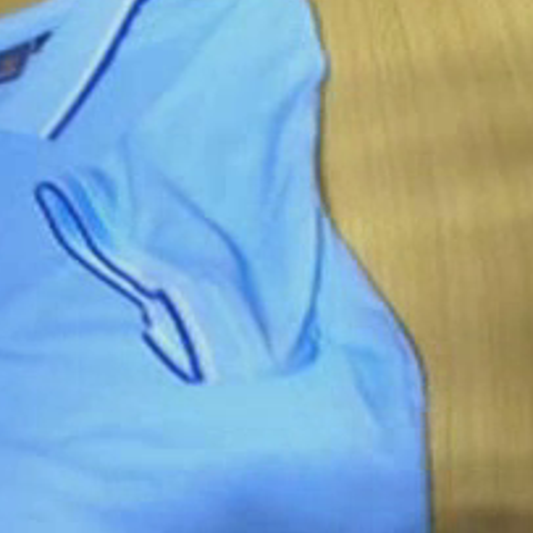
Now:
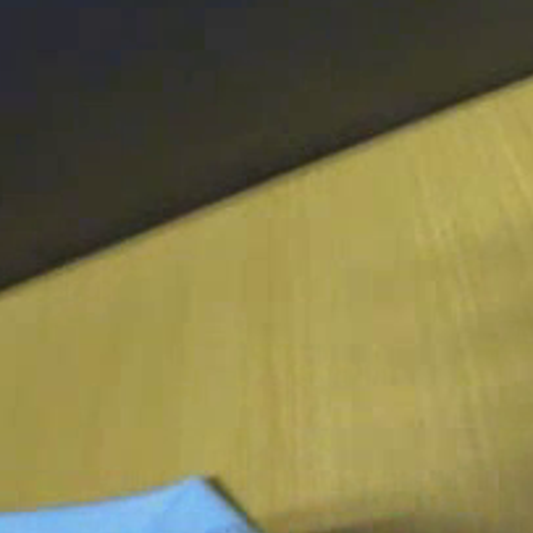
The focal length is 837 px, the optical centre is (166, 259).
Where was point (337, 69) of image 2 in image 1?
out of view
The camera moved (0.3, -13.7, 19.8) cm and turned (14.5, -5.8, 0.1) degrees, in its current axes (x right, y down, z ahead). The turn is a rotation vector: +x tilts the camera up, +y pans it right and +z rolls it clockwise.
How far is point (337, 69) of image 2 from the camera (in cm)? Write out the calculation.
Same point in image 1: out of view, so can't triangulate
Estimated depth: about 34.4 cm
